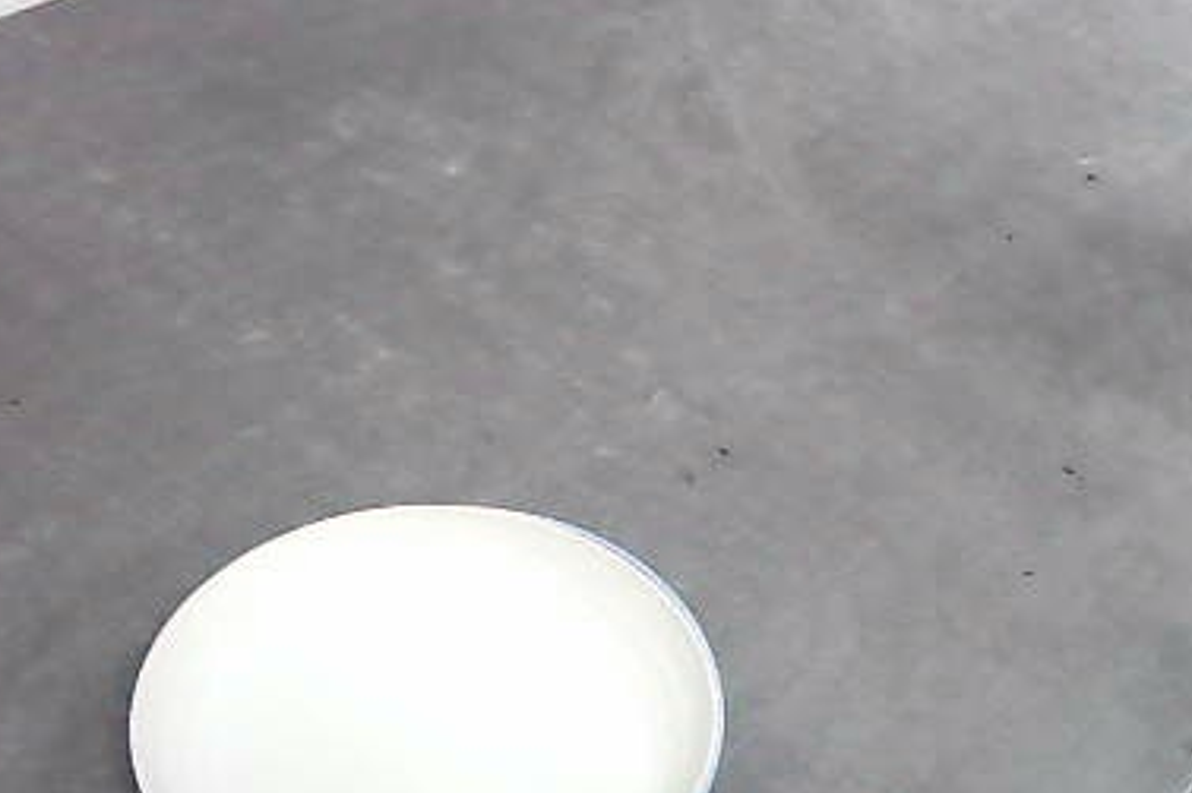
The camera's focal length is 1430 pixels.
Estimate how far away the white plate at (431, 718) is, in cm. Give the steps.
Actual span ≈ 21.2 cm
Opposite edges: (131, 734), (719, 734)
Span in the image = 719 − 131 = 588 px
Distance = focal length × actual span ÷ span in the image = 1430 × 21.2 ÷ 588 = 51.6 cm
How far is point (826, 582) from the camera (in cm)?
61.8
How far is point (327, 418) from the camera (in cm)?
64.9
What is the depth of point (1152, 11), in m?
1.011
